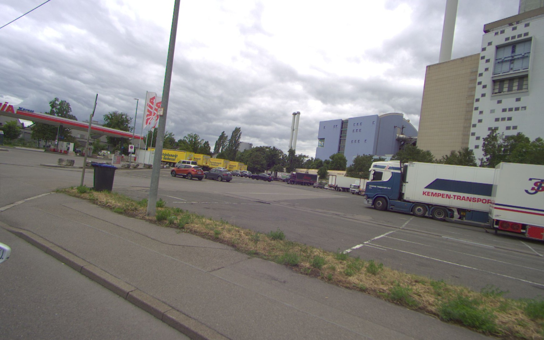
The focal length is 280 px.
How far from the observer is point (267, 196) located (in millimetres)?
22357

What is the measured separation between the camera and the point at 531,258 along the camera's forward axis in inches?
417

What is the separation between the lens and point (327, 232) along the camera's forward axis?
8860 millimetres

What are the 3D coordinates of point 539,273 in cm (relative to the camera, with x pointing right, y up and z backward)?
(710, -246, -747)

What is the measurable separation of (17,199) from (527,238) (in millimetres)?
23917

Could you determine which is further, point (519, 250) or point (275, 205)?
point (275, 205)

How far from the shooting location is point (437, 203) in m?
20.3

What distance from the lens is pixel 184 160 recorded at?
63.6 meters

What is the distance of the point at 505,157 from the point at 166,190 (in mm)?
81595

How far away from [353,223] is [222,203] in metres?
6.33

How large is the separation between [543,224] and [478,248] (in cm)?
654

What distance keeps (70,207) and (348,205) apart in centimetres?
2041

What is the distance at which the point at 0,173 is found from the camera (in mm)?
12697

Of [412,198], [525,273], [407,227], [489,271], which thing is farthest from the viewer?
[412,198]

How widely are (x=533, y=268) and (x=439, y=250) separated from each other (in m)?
2.47

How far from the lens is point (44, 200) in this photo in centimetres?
791

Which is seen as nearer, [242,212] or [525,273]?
[525,273]

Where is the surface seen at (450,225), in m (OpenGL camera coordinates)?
(11.62, -3.03, -18.27)

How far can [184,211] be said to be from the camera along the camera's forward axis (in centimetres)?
874

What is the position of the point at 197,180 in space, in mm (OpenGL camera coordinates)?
(-8403, -302, -30851)

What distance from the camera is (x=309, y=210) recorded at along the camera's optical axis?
1730 cm

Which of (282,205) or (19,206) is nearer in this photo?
(19,206)

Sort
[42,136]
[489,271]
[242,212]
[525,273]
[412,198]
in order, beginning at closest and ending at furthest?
1. [489,271]
2. [525,273]
3. [242,212]
4. [412,198]
5. [42,136]
